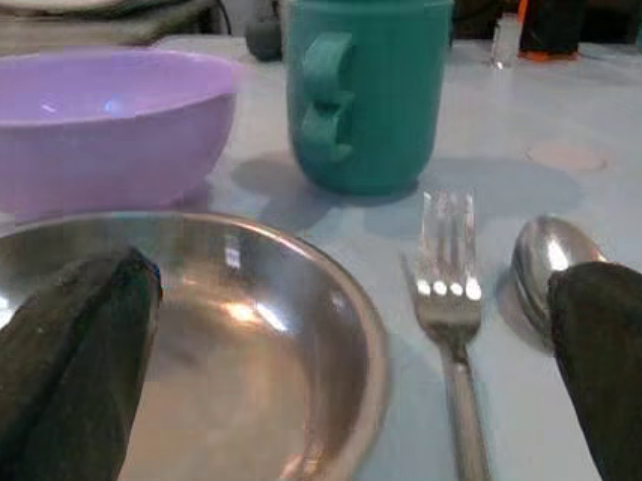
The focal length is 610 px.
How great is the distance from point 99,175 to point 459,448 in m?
0.157

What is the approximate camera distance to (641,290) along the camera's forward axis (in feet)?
0.266

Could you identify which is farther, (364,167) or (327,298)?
(364,167)

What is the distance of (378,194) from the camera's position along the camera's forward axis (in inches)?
12.41

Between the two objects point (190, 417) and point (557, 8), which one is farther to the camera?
point (557, 8)

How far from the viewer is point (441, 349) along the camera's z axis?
0.675 ft

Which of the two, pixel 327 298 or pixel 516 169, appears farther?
pixel 516 169

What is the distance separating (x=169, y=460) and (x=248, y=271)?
70 mm

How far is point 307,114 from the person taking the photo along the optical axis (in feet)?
0.947

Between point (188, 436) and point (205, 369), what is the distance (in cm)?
2.4

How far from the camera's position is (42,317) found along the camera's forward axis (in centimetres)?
7.0

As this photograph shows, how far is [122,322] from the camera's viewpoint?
3.13 inches

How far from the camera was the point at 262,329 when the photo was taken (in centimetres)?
20.1

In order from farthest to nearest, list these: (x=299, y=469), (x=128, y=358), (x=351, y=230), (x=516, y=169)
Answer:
(x=516, y=169) > (x=351, y=230) > (x=299, y=469) > (x=128, y=358)

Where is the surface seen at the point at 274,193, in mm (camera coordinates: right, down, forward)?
(-25, -25, 320)

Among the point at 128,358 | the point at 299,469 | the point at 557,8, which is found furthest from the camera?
the point at 557,8

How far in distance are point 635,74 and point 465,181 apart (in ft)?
1.143

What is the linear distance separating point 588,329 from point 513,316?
14.1 cm

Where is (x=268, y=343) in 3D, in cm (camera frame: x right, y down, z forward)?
(-1.7, 3.3, 19.6)

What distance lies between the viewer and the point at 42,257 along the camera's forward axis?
0.685ft

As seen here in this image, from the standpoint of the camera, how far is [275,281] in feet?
0.672

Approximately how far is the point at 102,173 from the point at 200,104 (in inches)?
1.77

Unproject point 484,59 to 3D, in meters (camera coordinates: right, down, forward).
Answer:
(0.164, -0.182, 0.619)
